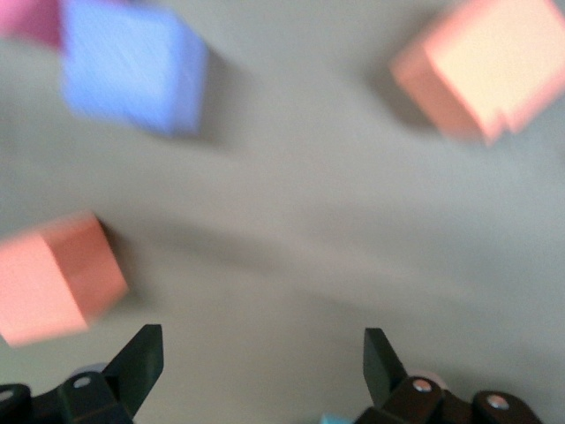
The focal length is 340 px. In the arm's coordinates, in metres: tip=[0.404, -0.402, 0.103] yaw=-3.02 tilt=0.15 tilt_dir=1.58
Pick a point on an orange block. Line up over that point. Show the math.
Orange block: pixel (62, 277)
Where the gripper would land: (274, 261)
Error right in the image ~ -0.133 m
Error up in the image ~ 0.012 m (measured in the arm's xy plane; from this camera angle, the point appears below the landing spot)
Image right, in the arm's axes = (cos(yaw), sin(yaw)) = (cos(-3.02), sin(-3.02)) = (-0.993, -0.121)
Image up, in the arm's axes = (-sin(yaw), cos(yaw)) = (0.121, -0.993)
Move = error right * image right + error up * image up = -0.133 * (-0.993, -0.121) + 0.012 * (0.121, -0.993) = (0.134, 0.004) m
Target = tip + move = (0.404, -0.402) + (0.134, 0.004) = (0.538, -0.398) m
Distance to move = sqrt(0.134**2 + 0.004**2) = 0.134 m
Already lined up (within 0.02 m)? 0.134 >= 0.02, so no
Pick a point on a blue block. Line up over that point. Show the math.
Blue block: pixel (134, 65)
Where the gripper would land: (274, 261)
Error right in the image ~ -0.067 m
Error up in the image ~ 0.135 m
Image right, in the arm's axes = (cos(yaw), sin(yaw)) = (cos(-3.02), sin(-3.02)) = (-0.993, -0.121)
Image up, in the arm's axes = (-sin(yaw), cos(yaw)) = (0.121, -0.993)
Move = error right * image right + error up * image up = -0.067 * (-0.993, -0.121) + 0.135 * (0.121, -0.993) = (0.083, -0.126) m
Target = tip + move = (0.404, -0.402) + (0.083, -0.126) = (0.487, -0.528) m
Distance to move = sqrt(0.083**2 + (-0.126)**2) = 0.151 m
Already lined up (within 0.02 m)? 0.151 >= 0.02, so no
